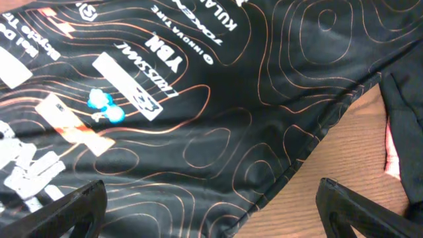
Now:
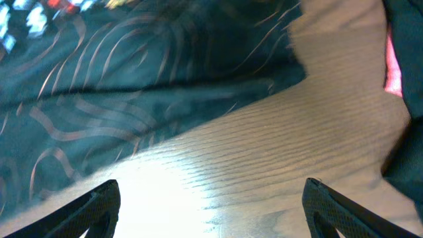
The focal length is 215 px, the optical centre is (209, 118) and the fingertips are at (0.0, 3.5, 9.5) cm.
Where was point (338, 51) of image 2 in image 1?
[345, 133]
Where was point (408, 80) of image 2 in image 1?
[405, 166]
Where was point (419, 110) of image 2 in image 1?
[416, 196]
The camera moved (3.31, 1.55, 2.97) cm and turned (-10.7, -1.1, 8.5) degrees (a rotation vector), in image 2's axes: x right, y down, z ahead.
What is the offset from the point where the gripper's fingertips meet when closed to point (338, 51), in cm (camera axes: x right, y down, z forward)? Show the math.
In image 1: (345, 133)
Lens distortion: small
With the camera's turn undone = (345, 133) rotated by (10.7, 1.1, -8.5) degrees = (350, 72)
Parallax in y = 72 − 51 = 21 px
Pixels from centre = 72 − 118 = -46 px
Depth = (focal length × move down − pixels from centre × move ahead) / parallax = (215 × 1.55 − (-46) × 2.97) / 21 = (333.25 − (-136.62)) / 21 = 469.87 / 21 = 22.4 cm
Right of the camera = (x − centre x) × depth / focal length = (338 − 209) × 22.4 / 215 = 13.4 cm
Down from the camera = (y − centre y) × depth / focal length = (51 − 118) × 22.4 / 215 = -7.0 cm
Offset = (right, down, depth) − fingertips = (13.4, -7.0, 22.4) − (0.0, 3.5, 9.5) = (13.4, -10.5, 12.9) cm
Between the fingers? no
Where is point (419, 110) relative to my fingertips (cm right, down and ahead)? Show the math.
In image 1: (416, 196)
Lens distortion: small
With the camera's turn undone = (416, 196) rotated by (10.7, 1.1, -8.5) degrees = (423, 124)
Parallax in y = 124 − 110 = 14 px
Pixels from centre = 124 − 118 = 6 px
Depth = (focal length × move down − pixels from centre × move ahead) / parallax = (215 × 1.55 − 6 × 2.97) / 14 = (333.25 − 17.82) / 14 = 315.43 / 14 = 22.5 cm
Right of the camera ≈ 22.2 cm
Down from the camera ≈ -0.8 cm
Offset = (right, down, depth) − fingertips = (22.2, -0.8, 22.5) − (0.0, 3.5, 9.5) = (22.2, -4.3, 13.0) cm
Between the fingers? no
